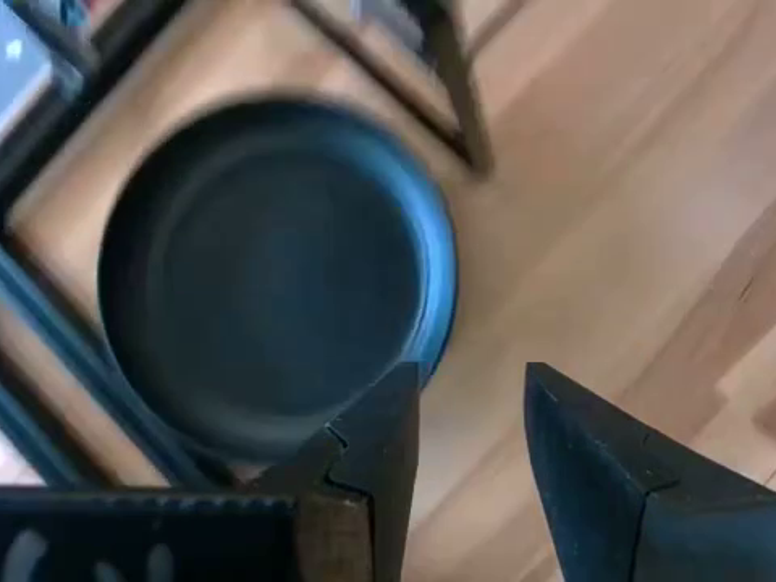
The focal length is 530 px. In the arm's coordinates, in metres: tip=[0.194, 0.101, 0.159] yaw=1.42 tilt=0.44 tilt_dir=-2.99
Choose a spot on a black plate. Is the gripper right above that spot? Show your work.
Black plate: at (277, 253)
Spot straight below the gripper: (495, 355)
Gap right in the image ≈ -0.121 m
Gap up in the image ≈ 0.056 m
Image right, in the arm's axes = (cos(yaw), sin(yaw)) = (cos(1.42), sin(1.42)) = (0.150, 0.989)
Image up, in the arm's axes = (-sin(yaw), cos(yaw)) = (-0.989, 0.150)
Move = gap right × image right + gap up × image up = -0.121 × (0.150, 0.989) + 0.056 × (-0.989, 0.150) = (-0.074, -0.111) m
New position = tip + move = (0.194, 0.101) + (-0.074, -0.111) = (0.120, -0.010) m
Distance to move = √((-0.074)² + (-0.111)²) = 0.133 m
Lined up (within 0.02 m)? 0.133 ≥ 0.02, so no
